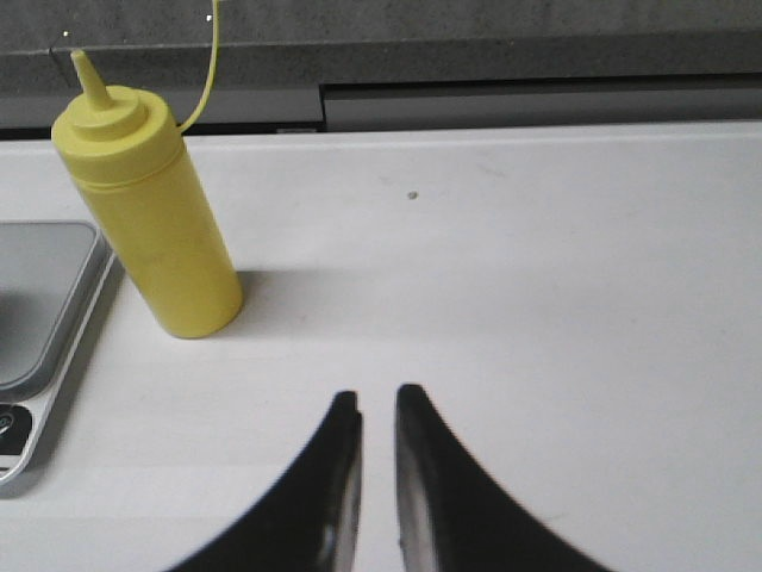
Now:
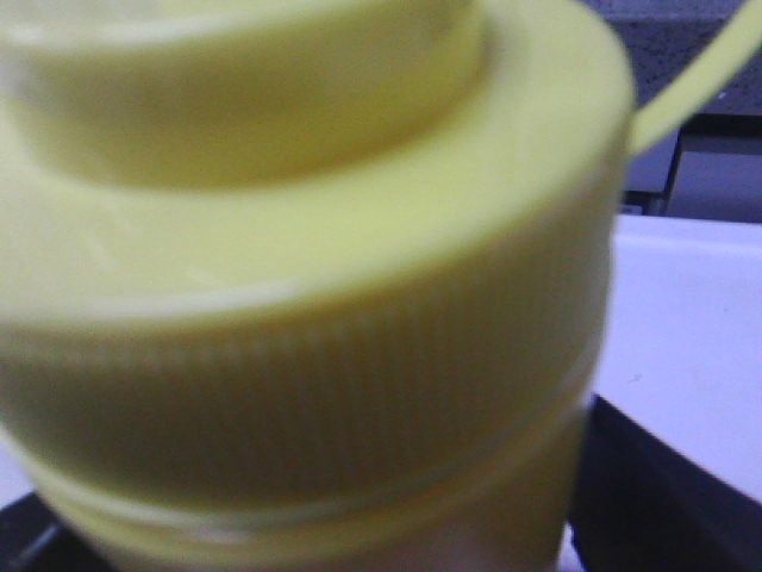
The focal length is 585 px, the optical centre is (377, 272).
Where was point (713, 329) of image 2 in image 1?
[336, 181]
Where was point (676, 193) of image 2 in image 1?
[330, 120]
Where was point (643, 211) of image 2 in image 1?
[319, 129]
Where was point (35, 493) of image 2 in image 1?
on the gripper
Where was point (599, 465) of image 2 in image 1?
on the gripper
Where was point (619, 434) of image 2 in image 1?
on the gripper
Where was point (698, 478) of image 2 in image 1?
on the gripper
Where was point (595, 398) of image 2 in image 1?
on the gripper
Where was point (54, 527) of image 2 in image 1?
on the gripper
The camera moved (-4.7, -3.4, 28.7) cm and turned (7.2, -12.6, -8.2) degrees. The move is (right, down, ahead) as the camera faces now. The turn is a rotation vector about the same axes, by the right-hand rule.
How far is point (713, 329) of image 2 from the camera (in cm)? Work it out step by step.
Match in image 1: (336, 181)
Lens distortion: small
Corrected for the turn = (336, 181) rotated by (-7.2, 12.6, 8.2) degrees = (473, 259)
Shift in x = 473 - 713 = -240 px
Pixels from centre = 473 - 377 = 96 px
Depth = (focal length * move right - pixels from centre * move ahead) / shift = (585 * (-4.7) - 96 * 28.7) / (-240) = (-2749.5 - 2755.2) / (-240) = -5504.7 / (-240) = 22.9 cm
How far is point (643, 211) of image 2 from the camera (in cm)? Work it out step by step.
Match in image 1: (319, 129)
Lens distortion: small
Corrected for the turn = (319, 129) rotated by (-7.2, 12.6, 8.2) degrees = (463, 207)
Shift in x = 463 - 643 = -180 px
Pixels from centre = 463 - 377 = 86 px
Depth = (focal length * move right - pixels from centre * move ahead) / shift = (585 * (-4.7) - 86 * 28.7) / (-180) = (-2749.5 - 2468.2) / (-180) = -5217.7 / (-180) = 29.0 cm
